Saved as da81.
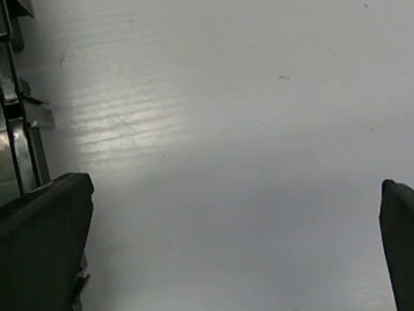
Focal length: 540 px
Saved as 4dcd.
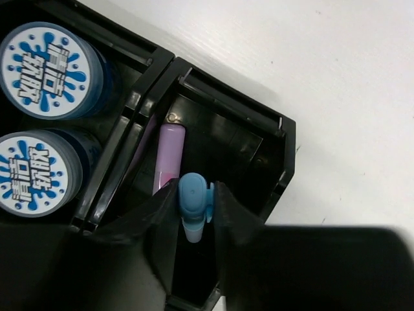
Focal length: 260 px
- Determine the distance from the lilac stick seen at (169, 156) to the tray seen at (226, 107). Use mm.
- approximately 71 mm
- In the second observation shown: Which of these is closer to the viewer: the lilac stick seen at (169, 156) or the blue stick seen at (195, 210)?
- the blue stick
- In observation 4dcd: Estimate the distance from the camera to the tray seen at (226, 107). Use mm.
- approximately 211 mm
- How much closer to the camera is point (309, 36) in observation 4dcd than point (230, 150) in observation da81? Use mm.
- 105 mm
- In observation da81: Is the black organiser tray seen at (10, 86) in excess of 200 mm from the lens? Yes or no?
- yes
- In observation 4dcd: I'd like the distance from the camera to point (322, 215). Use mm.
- approximately 278 mm
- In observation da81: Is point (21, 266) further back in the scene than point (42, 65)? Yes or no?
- no
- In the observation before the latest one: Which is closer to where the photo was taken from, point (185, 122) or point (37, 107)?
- point (37, 107)
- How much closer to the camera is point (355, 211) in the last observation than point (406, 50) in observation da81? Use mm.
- 80 mm
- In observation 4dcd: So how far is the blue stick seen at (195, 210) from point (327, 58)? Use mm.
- approximately 213 mm
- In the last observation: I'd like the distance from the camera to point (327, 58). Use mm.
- approximately 248 mm
